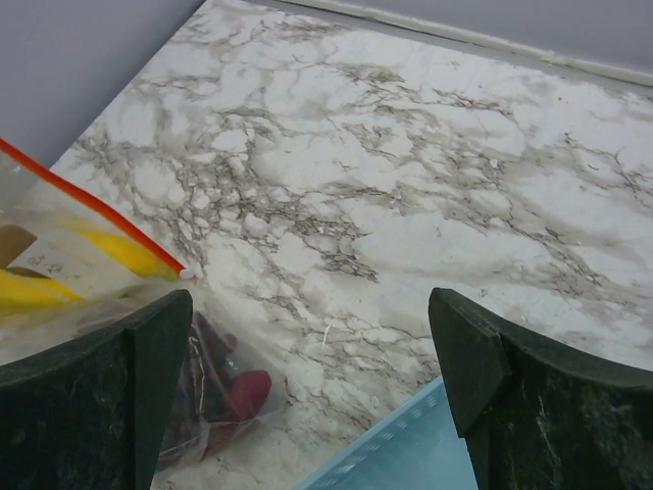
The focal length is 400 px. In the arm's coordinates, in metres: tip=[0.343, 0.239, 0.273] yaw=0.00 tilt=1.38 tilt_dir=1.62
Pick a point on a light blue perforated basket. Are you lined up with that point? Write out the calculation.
Light blue perforated basket: at (413, 449)
Spot straight below the gripper: (385, 393)
Error right in the image ≈ 0.021 m
Error up in the image ≈ -0.047 m
Image right, in the arm's axes = (cos(yaw), sin(yaw)) = (cos(0.00), sin(0.00)) = (1.000, 0.000)
Image up, in the arm's axes = (-sin(yaw), cos(yaw)) = (0.000, 1.000)
Move = error right × image right + error up × image up = 0.021 × (1.000, 0.000) + (-0.047) × (0.000, 1.000) = (0.021, -0.047) m
Goal = tip + move = (0.343, 0.239) + (0.021, -0.047) = (0.364, 0.192) m
Length of the move = √(0.021² + (-0.047)²) = 0.051 m
Lined up (within 0.02 m)? 0.051 ≥ 0.02, so no
